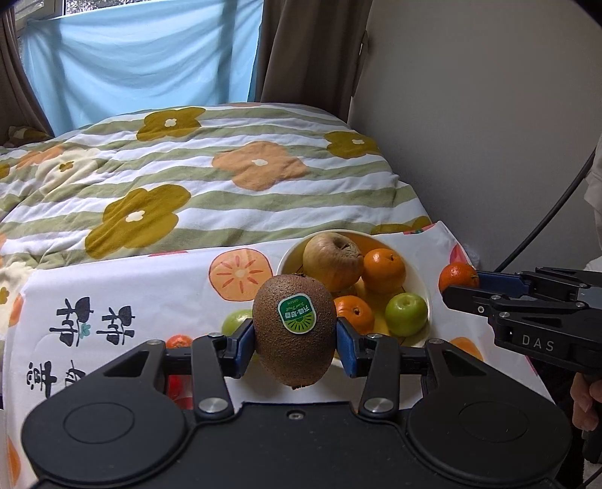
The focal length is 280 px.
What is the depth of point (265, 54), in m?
1.108
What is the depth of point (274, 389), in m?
0.268
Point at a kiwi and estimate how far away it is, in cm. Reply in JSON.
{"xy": [294, 328], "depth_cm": 13.1}
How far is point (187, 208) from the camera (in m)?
0.653
